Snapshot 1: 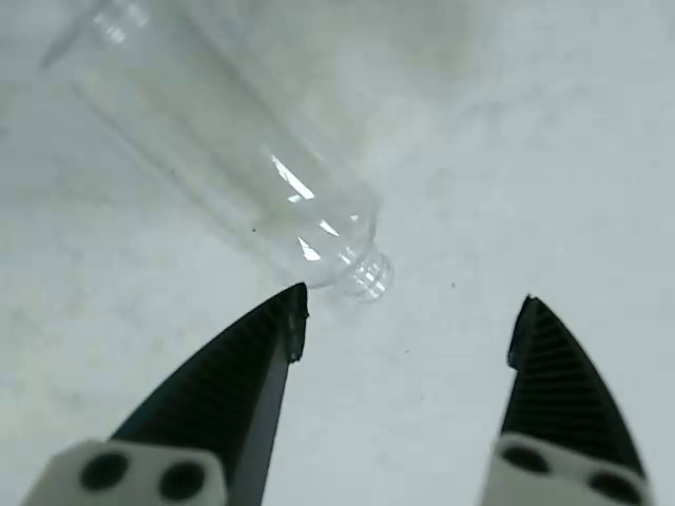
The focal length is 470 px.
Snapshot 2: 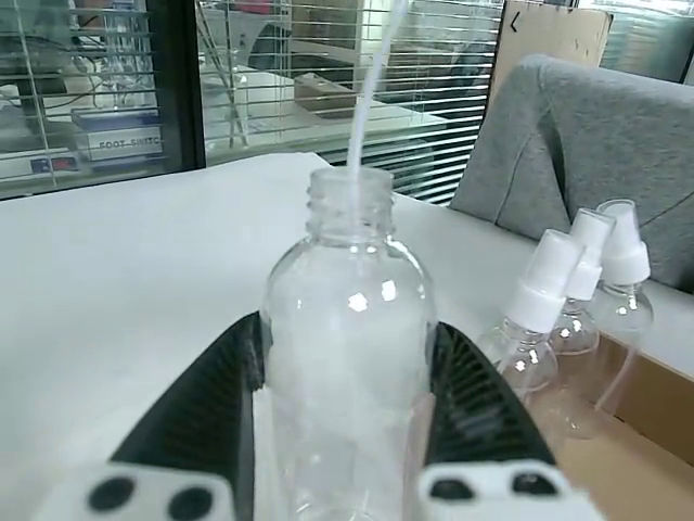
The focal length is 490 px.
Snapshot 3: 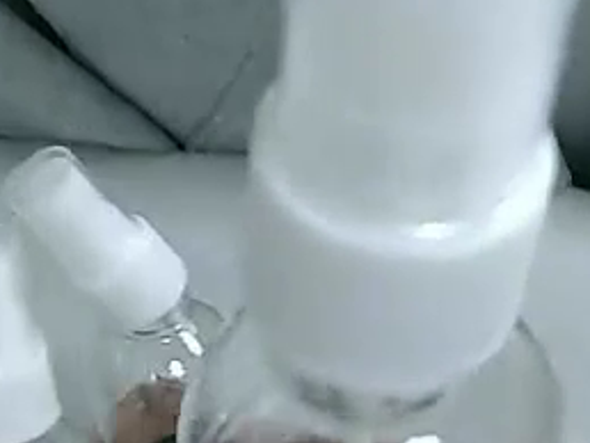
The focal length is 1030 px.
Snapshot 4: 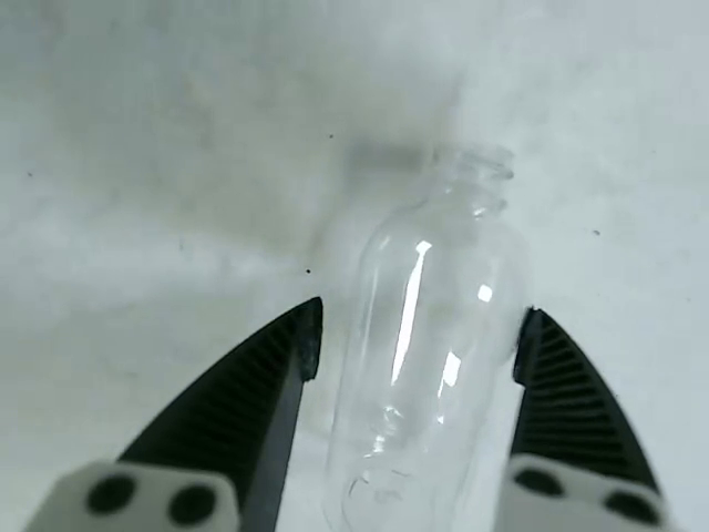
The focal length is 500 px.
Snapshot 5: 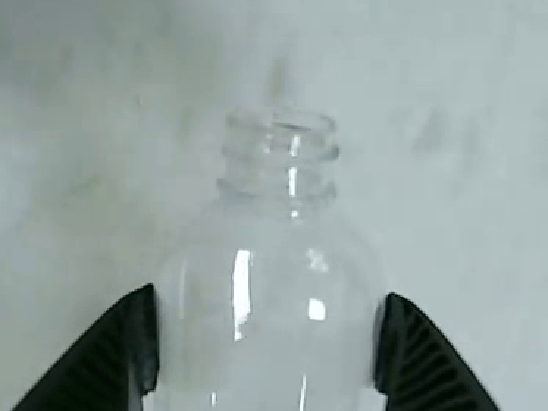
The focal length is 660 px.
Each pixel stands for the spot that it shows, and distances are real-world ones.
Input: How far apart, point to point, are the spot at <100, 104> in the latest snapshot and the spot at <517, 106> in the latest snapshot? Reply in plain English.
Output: The segment joining the spot at <100, 104> in the latest snapshot and the spot at <517, 106> in the latest snapshot has a length of 4.4 inches.
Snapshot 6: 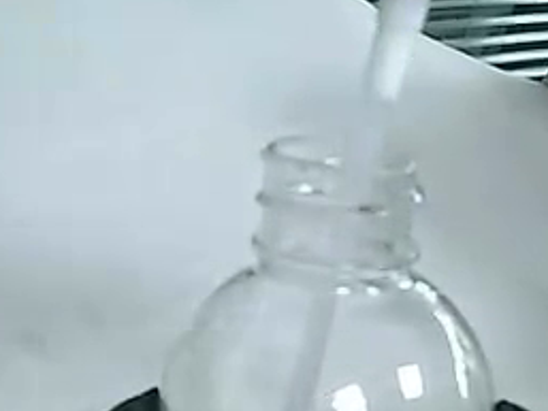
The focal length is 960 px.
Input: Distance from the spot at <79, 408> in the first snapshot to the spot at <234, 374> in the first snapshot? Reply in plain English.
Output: In the real scene, the spot at <234, 374> in the first snapshot and the spot at <79, 408> in the first snapshot are separated by 5.0 inches, point to point.
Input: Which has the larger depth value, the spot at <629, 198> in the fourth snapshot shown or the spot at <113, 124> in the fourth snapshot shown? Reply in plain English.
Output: Between the spot at <113, 124> in the fourth snapshot shown and the spot at <629, 198> in the fourth snapshot shown, the one that lies farther from the camera is the spot at <629, 198> in the fourth snapshot shown.
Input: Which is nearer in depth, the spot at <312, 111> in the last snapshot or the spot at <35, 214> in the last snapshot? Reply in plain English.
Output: Out of the spot at <312, 111> in the last snapshot and the spot at <35, 214> in the last snapshot, closest to the camera is the spot at <35, 214> in the last snapshot.
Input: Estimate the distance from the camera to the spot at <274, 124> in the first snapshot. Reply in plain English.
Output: Measured from the camera, the spot at <274, 124> in the first snapshot is 6.1 inches away.
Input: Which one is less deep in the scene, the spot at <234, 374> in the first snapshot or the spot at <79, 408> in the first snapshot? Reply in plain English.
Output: Of the spot at <234, 374> in the first snapshot and the spot at <79, 408> in the first snapshot, the one in front from the camera's view is the spot at <234, 374> in the first snapshot.
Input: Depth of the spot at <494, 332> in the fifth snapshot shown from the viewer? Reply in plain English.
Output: The spot at <494, 332> in the fifth snapshot shown has a depth from the camera of 8.0 inches.
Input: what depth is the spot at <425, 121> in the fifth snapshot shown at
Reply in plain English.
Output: Seen from the camera, the spot at <425, 121> in the fifth snapshot shown lies at a depth of 7.2 inches.
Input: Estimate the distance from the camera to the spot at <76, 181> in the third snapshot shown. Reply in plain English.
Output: From the lens, the spot at <76, 181> in the third snapshot shown is about 8.8 inches away.
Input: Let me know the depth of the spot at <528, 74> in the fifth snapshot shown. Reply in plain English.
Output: Seen from the camera, the spot at <528, 74> in the fifth snapshot shown lies at a depth of 7.2 inches.
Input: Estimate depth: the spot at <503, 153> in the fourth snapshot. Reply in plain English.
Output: Along the camera's viewing axis, the spot at <503, 153> in the fourth snapshot is 5.4 inches out.
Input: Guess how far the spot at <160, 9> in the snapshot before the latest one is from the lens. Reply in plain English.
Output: The depth of the spot at <160, 9> in the snapshot before the latest one is 6.5 inches.
